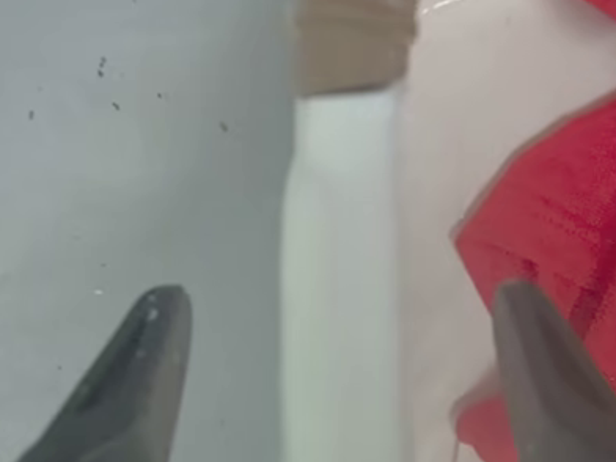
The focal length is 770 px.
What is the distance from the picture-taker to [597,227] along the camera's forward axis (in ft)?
0.722

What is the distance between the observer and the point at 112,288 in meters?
0.241

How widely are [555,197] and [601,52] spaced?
0.049 m

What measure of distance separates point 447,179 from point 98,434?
17.7 cm

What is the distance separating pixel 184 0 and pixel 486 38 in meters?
0.093

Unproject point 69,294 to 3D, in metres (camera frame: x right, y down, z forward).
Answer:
(-0.072, 0.020, 0.240)

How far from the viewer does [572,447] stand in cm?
7.4

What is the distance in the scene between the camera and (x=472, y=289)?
244 millimetres

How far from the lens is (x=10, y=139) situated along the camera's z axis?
24.2 cm

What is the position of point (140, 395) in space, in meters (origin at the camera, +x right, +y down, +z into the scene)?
(-0.019, 0.019, 0.089)

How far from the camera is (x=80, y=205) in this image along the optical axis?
23.9cm

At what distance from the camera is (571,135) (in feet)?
0.753

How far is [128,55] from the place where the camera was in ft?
0.788

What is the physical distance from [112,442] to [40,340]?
165mm

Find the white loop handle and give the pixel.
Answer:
(338,189)
